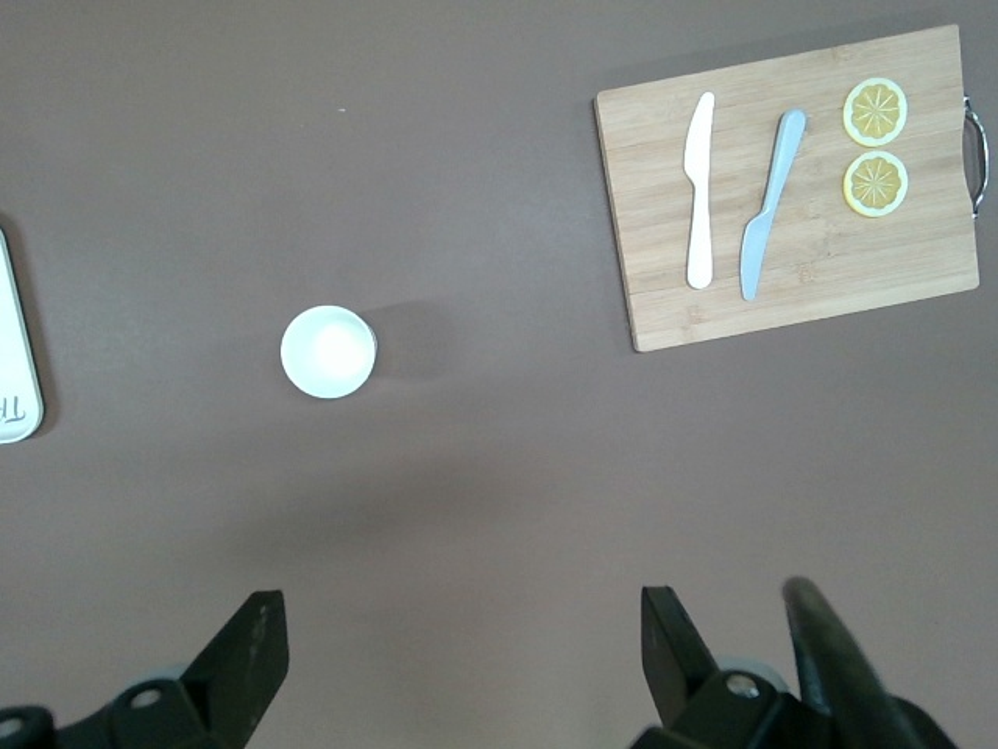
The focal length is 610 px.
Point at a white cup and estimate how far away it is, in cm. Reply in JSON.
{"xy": [328, 344], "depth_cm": 52.0}
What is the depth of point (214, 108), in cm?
54.4
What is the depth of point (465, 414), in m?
0.582
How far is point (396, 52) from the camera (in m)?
0.540
